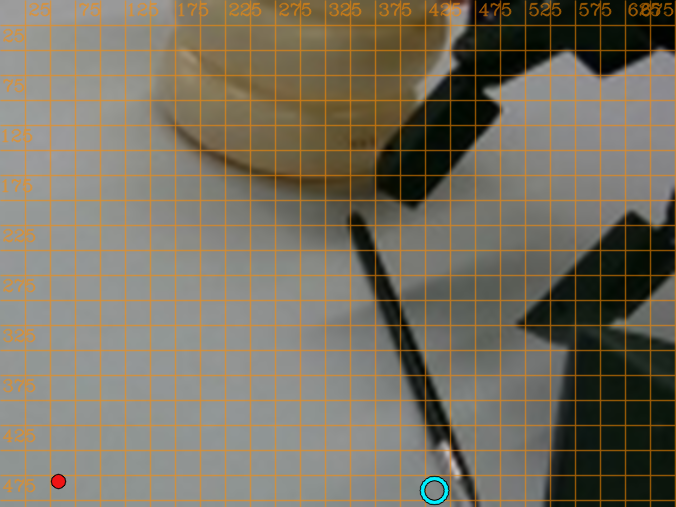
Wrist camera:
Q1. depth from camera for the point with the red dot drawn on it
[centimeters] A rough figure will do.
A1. roughly 24cm

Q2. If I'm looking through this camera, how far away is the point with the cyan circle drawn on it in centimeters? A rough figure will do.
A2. roughly 29cm

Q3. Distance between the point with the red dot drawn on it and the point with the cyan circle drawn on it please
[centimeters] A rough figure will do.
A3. roughly 10cm

